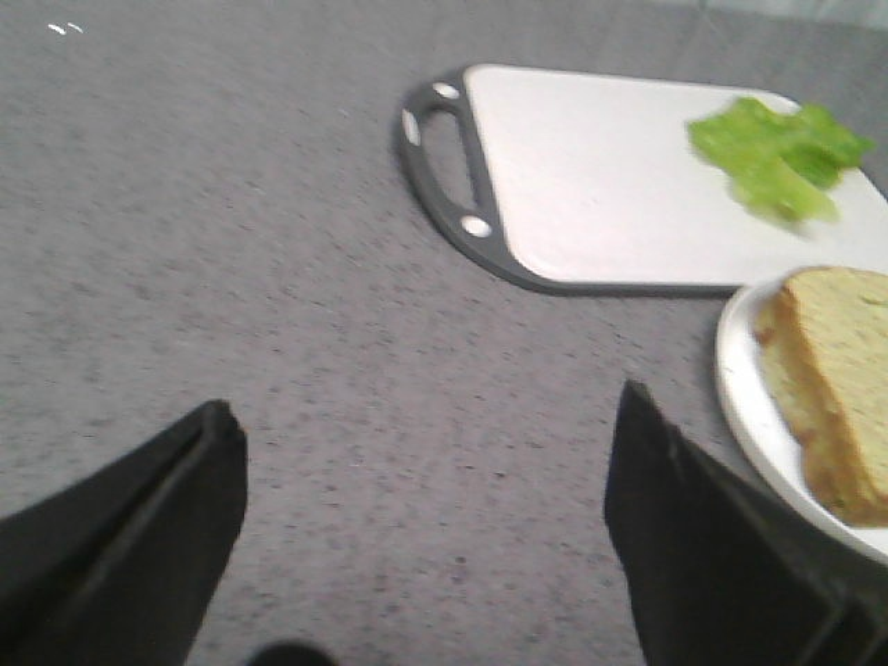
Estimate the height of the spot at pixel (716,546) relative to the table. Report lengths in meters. 0.186m.
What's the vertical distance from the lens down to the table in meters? 0.263m.
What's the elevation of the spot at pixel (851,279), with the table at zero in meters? 0.041m.
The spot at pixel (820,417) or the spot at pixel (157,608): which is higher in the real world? The spot at pixel (157,608).
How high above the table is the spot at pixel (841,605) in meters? 0.203m.
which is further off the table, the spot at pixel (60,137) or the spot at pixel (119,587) The spot at pixel (119,587).
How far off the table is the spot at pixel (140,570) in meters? 0.176m.
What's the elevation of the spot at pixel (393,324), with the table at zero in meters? 0.000m.
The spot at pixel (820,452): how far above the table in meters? 0.018m.
